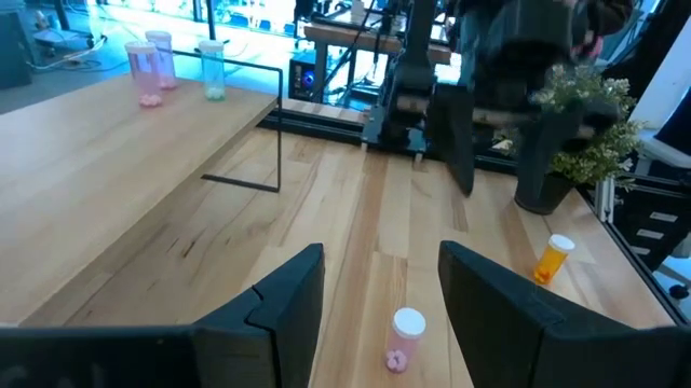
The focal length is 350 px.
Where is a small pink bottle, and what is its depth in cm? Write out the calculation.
Position in the image: (408, 319)
Edge pixels: (390, 337), (417, 343)
Size in the image = √((417 − 390)² + (343 − 337)²) = 28 px
Real size ≈ 2.3 cm
Distance = focal length × real size / size in the image = 350 × 2.3 / 28 = 28.7 cm
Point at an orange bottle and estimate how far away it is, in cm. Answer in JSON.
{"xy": [559, 246], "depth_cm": 40.8}
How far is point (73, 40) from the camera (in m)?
3.396
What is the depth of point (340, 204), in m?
0.523
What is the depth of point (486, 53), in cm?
28.5
